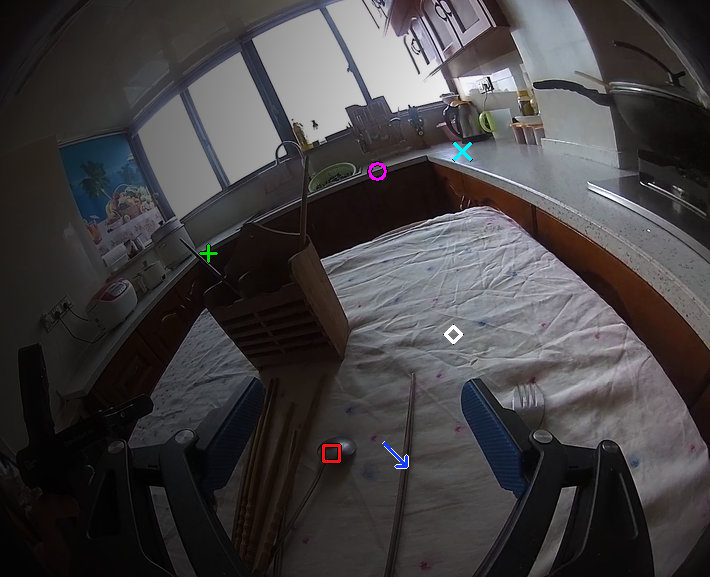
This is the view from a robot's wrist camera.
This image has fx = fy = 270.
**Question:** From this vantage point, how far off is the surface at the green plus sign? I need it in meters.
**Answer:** 1.476

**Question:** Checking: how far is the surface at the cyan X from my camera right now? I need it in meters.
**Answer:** 0.981

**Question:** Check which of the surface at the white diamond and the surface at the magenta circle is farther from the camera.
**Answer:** surface at the magenta circle

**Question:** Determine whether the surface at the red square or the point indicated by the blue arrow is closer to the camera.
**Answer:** point indicated by the blue arrow

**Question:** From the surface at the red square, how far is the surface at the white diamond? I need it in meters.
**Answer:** 0.178

